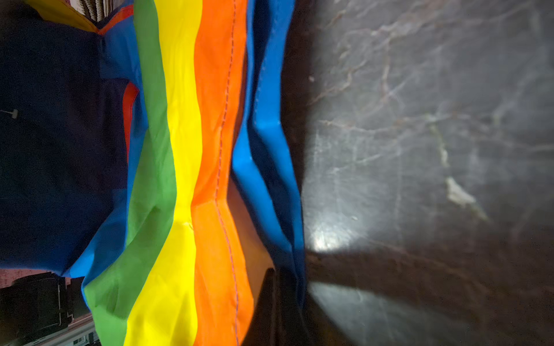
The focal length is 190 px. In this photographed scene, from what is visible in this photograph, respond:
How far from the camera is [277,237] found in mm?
88

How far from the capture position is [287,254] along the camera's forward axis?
0.088m

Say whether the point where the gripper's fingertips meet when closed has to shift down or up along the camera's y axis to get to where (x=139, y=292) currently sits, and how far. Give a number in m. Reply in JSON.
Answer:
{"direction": "down", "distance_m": 0.033}

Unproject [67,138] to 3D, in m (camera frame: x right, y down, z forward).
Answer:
(-0.221, -0.030, 0.208)

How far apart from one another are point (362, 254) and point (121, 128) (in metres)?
0.282

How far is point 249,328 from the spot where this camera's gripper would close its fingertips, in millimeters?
34

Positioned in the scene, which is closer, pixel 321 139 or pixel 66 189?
pixel 321 139

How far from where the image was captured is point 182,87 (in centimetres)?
13.2

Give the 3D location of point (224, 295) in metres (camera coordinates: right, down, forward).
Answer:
(-0.023, 0.054, 0.088)

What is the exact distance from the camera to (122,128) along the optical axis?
0.234 meters

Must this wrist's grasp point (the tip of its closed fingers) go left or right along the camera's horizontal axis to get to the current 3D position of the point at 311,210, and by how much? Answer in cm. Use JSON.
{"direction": "right", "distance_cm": 1.8}

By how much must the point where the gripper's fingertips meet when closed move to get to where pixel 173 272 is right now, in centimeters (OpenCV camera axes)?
(-6.7, 1.6, 3.9)

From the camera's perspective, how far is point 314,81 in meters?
0.081

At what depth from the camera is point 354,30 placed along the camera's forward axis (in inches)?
2.74

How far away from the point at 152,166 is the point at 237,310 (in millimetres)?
148

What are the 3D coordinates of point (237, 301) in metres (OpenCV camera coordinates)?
(-0.015, 0.053, 0.082)

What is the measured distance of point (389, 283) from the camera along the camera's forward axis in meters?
0.066

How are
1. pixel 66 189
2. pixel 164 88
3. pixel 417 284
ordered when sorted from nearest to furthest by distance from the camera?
1. pixel 417 284
2. pixel 164 88
3. pixel 66 189

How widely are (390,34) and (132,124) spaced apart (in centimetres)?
23.7

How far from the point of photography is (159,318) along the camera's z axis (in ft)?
0.408

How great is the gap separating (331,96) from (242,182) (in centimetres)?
4.9

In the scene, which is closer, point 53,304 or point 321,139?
point 321,139

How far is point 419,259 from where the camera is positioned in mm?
60

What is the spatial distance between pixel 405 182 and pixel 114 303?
202 millimetres

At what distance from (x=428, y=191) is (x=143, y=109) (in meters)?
0.238

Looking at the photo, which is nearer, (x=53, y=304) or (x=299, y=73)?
(x=299, y=73)

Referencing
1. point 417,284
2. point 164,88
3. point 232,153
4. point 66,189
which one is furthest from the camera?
point 66,189
